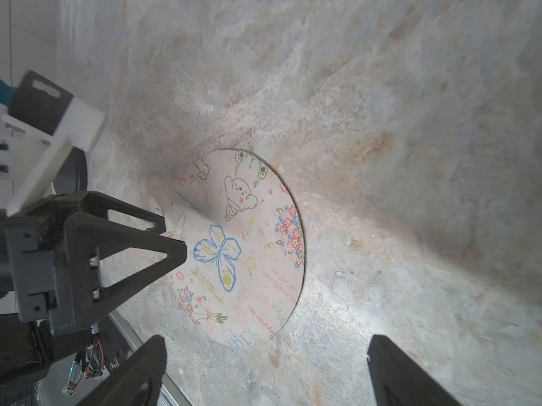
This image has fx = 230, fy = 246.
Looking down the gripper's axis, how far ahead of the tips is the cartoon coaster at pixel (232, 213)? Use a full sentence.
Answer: The remaining forward travel before the fingers are even with the cartoon coaster at pixel (232, 213) is 13.1cm.
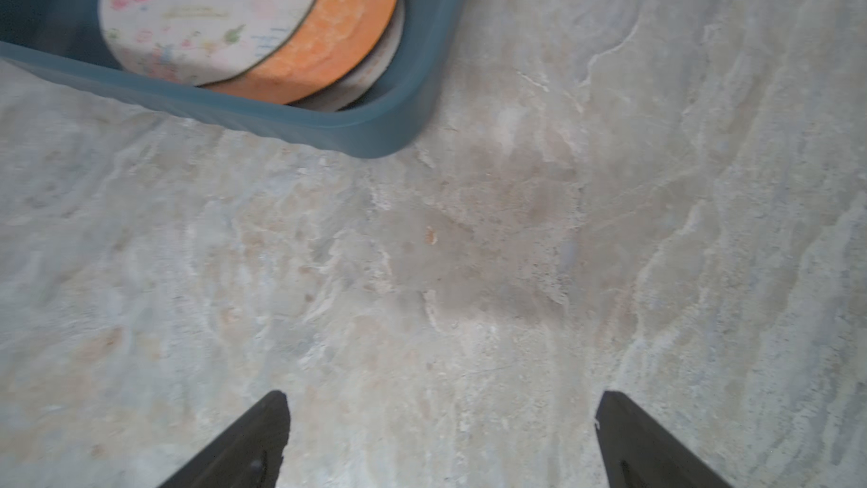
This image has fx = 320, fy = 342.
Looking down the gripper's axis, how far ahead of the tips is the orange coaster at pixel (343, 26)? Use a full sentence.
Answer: The remaining forward travel before the fingers are even with the orange coaster at pixel (343, 26) is 18.7cm.
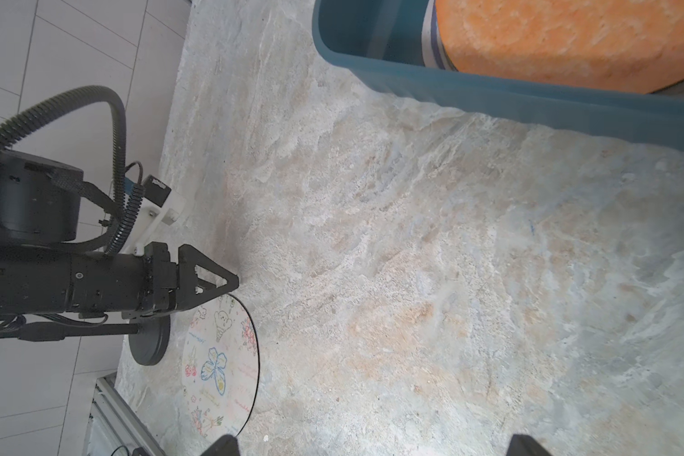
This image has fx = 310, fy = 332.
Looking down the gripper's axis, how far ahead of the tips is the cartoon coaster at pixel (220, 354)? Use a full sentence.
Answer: The remaining forward travel before the fingers are even with the cartoon coaster at pixel (220, 354) is 26.2cm.
